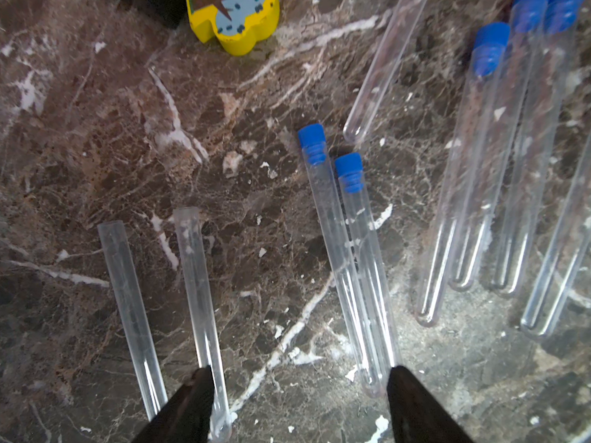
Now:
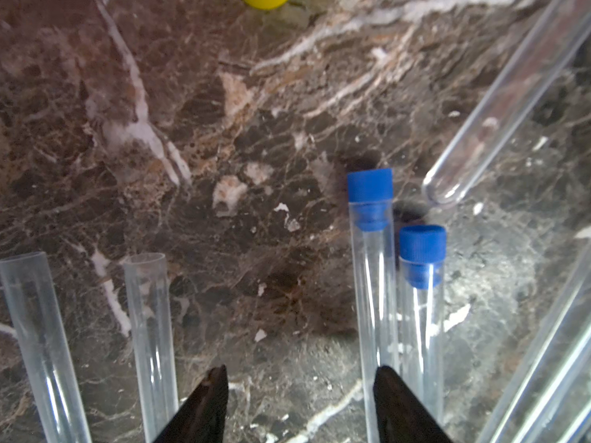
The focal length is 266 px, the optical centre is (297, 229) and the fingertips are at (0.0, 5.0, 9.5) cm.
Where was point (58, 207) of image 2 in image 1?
[129, 191]
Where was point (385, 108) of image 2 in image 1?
[315, 95]
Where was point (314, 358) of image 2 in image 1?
[299, 261]
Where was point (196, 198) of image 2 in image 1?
[213, 169]
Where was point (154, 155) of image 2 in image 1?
[186, 147]
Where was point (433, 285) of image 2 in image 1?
[362, 189]
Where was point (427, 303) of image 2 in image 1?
[364, 208]
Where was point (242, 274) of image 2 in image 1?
[245, 212]
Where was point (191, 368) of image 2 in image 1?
[219, 285]
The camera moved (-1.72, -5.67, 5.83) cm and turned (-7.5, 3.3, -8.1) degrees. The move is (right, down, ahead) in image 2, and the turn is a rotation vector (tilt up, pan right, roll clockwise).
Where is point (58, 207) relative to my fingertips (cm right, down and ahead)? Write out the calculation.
Match in image 1: (129, 191)
Lens distortion: small
Without the rotation = (129, 191) rotated by (7.5, -3.3, 8.1) degrees = (111, 126)
Parallax in y = 126 - 207 = -81 px
Pixels from centre = 126 - 229 = -103 px
Depth = (focal length * move down - pixels from centre * move ahead) / parallax = (266 * (-5.67) - (-103) * 5.83) / (-81) = (-1508.22 - (-600.49)) / (-81) = -907.73 / (-81) = 11.2 cm
Right of the camera = (x - centre x) * depth / focal length = (58 - 297) * 11.2 / 266 = -10.1 cm
Down from the camera = (y - centre y) * depth / focal length = (207 - 229) * 11.2 / 266 = -0.9 cm
Offset = (right, down, depth) - fingertips = (-10.1, -0.9, 11.2) - (0.0, 5.0, 9.5) = (-10.1, -5.9, 1.7) cm
Between the fingers? no
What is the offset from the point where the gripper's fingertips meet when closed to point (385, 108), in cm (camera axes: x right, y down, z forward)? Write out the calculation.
Match in image 1: (315, 95)
Lens distortion: small
Without the rotation = (315, 95) rotated by (7.5, -3.3, 8.1) degrees = (323, 52)
Parallax in x = 323 - 385 = -62 px
Pixels from centre = 323 - 297 = 26 px
Depth = (focal length * move right - pixels from centre * move ahead) / parallax = (266 * (-1.72) - 26 * 5.83) / (-62) = (-457.52 - 151.58) / (-62) = -609.1 / (-62) = 9.8 cm
Right of the camera: about 3.3 cm
Down from the camera: about -4.2 cm
Offset = (right, down, depth) - fingertips = (3.3, -4.2, 9.8) - (0.0, 5.0, 9.5) = (3.3, -9.2, 0.3) cm
Between the fingers? no
